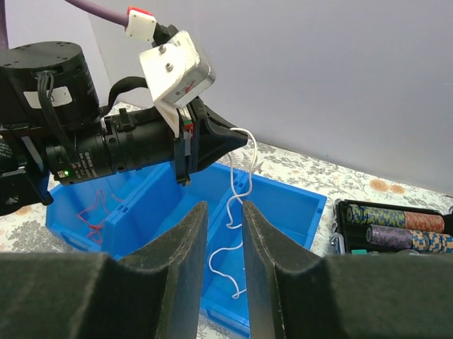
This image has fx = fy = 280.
To be level with the blue tray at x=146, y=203, the gripper must still advance 20.2 cm.
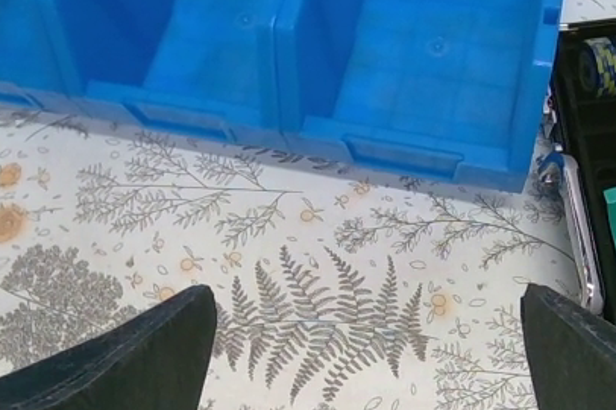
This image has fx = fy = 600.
To be level with the blue bin at x=418, y=34, the gripper must still advance 31.5 cm.
